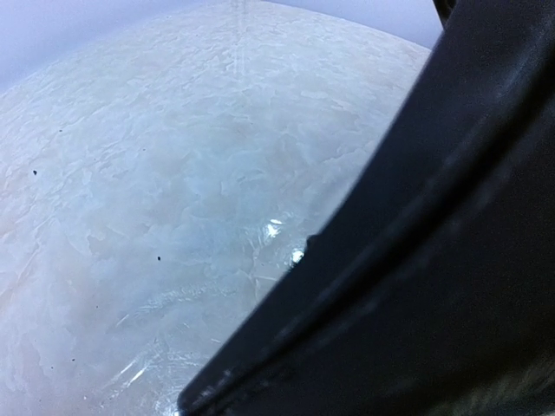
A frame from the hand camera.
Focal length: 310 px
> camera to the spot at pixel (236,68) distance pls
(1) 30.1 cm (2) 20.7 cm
(1)
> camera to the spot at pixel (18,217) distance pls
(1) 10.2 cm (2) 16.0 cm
(2)
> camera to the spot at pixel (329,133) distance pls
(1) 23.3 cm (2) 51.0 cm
(1)
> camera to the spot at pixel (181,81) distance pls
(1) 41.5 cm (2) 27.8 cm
(2)
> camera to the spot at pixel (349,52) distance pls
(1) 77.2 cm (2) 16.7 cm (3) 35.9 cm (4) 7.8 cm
(3)
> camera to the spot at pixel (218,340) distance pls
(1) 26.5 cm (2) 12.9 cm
(2)
